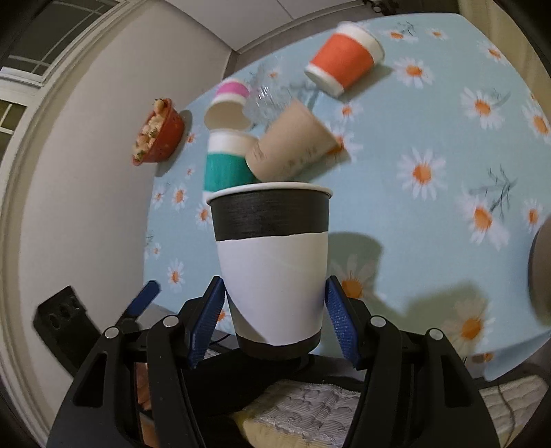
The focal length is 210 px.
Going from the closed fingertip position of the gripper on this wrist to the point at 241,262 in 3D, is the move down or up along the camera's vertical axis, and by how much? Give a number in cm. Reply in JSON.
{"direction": "up", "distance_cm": 2.1}

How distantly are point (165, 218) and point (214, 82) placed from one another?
109.9 centimetres

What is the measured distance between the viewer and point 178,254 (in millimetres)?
359

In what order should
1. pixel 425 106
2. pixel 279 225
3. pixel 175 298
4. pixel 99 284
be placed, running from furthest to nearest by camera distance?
pixel 99 284 > pixel 175 298 > pixel 425 106 > pixel 279 225

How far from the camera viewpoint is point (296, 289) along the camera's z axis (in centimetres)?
9.6

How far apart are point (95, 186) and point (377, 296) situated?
0.825 meters

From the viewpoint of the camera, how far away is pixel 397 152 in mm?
178

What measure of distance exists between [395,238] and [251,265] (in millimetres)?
144

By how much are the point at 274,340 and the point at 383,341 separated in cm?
5.5

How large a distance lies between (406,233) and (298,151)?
129 mm

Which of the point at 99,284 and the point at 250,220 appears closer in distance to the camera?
the point at 250,220

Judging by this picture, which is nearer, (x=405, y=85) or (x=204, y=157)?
(x=405, y=85)

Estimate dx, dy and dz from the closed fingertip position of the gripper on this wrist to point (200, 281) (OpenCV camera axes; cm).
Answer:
(-11.5, 4.5, 18.3)

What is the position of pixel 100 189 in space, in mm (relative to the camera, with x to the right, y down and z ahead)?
(-605, -141, 548)

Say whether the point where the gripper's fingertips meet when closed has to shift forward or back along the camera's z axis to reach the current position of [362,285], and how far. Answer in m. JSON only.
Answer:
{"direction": "forward", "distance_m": 0.052}

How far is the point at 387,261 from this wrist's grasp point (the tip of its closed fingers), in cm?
11.3

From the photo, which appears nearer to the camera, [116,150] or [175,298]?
[175,298]

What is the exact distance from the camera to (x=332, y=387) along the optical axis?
0.391 metres

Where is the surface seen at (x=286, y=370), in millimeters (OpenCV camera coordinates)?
(36, 380, 477)

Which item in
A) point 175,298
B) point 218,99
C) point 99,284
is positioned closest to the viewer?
point 218,99

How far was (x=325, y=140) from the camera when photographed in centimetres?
18.3

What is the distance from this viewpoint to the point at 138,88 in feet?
2.105

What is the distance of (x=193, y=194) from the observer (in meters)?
0.362

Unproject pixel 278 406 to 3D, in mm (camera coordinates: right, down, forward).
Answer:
(12, 393, 347)

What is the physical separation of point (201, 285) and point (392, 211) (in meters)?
0.280

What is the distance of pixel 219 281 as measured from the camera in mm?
109

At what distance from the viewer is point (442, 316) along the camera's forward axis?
130 mm
